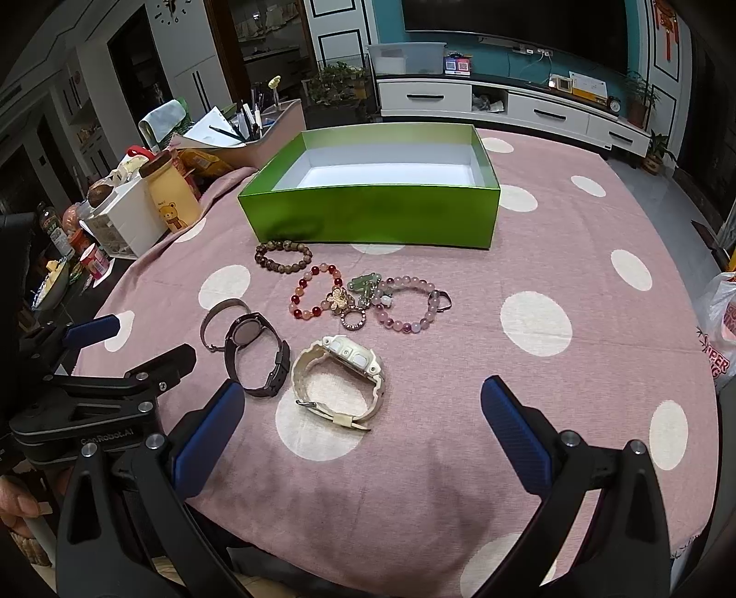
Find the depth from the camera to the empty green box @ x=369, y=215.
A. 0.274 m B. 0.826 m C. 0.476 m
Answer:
A. 0.274 m
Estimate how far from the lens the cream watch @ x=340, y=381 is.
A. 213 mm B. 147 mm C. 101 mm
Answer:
A. 213 mm
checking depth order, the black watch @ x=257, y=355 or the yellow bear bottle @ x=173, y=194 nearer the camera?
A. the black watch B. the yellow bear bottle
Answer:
A. the black watch
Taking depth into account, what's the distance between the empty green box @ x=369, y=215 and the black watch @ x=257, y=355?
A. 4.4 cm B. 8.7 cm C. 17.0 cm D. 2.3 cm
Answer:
C. 17.0 cm
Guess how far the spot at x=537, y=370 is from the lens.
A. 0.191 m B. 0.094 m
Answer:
A. 0.191 m
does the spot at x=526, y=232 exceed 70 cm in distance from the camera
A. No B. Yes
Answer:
A. No
